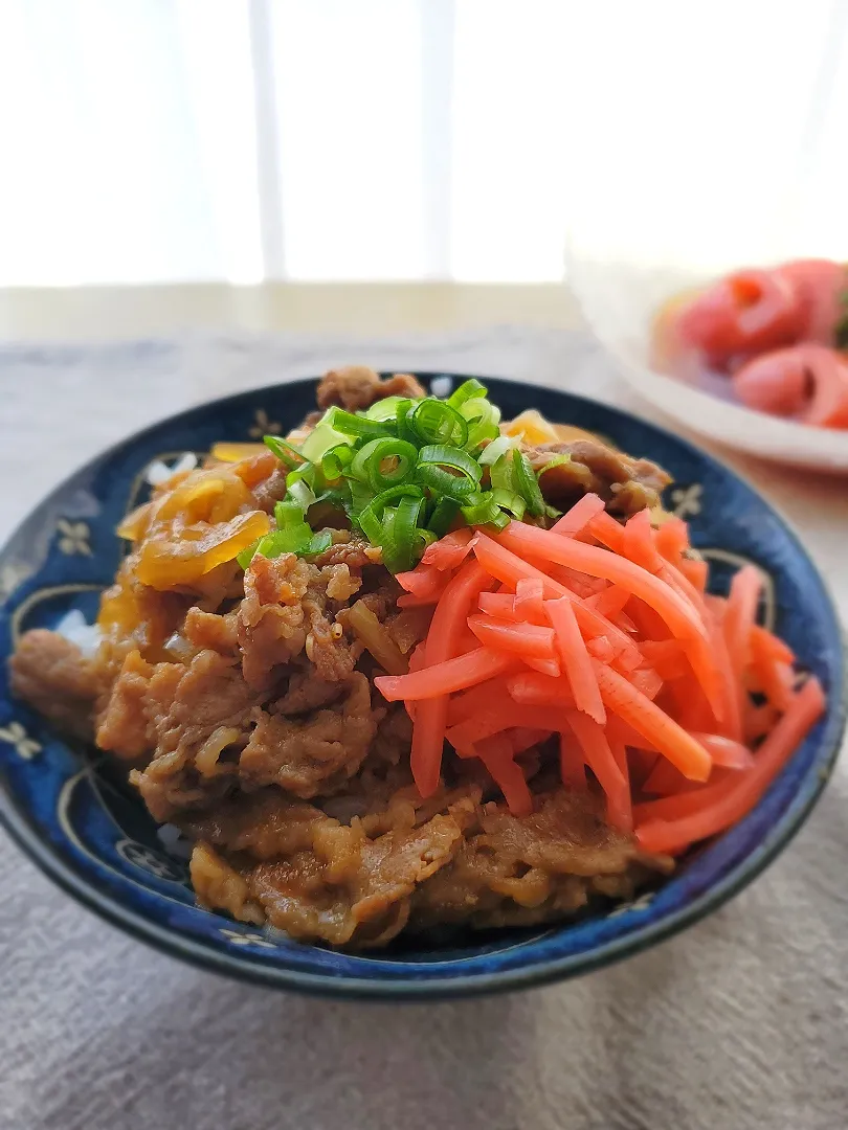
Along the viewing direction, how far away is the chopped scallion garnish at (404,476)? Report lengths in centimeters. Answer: 26.8 centimeters.
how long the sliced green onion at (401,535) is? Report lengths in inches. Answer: 0.6 inches.
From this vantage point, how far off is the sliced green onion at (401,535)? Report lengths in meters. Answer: 0.256 meters.
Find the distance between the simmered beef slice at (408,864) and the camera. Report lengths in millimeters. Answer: 236 millimeters.
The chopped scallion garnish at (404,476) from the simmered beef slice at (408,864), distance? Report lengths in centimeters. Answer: 7.6 centimeters.
